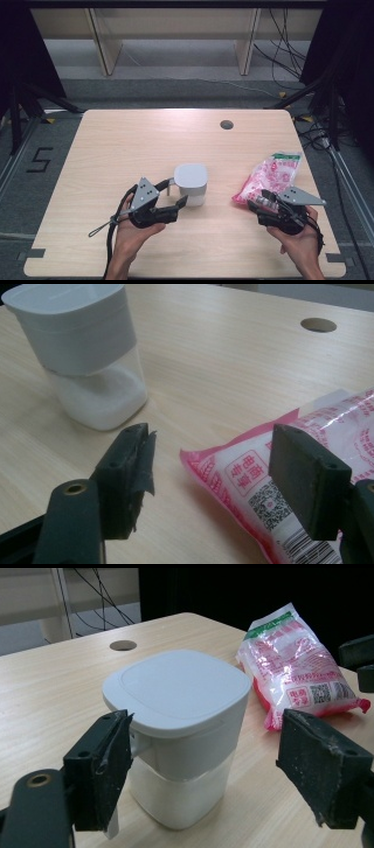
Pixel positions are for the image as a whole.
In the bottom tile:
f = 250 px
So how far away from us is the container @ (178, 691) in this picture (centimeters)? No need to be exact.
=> From where the picture was taken, the container @ (178, 691) is about 15 centimeters away.
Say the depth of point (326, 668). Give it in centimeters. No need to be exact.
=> The z-distance from the camera to point (326, 668) is 30 centimeters.
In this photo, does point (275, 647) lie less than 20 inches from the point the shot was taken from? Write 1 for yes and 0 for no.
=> 1
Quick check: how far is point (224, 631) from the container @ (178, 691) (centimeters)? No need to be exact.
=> The direct distance between point (224, 631) and the container @ (178, 691) works out to 45 centimeters.
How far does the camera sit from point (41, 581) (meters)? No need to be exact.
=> From where the picture was taken, point (41, 581) is about 1.38 meters away.
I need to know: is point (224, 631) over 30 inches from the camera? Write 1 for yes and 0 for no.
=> 0
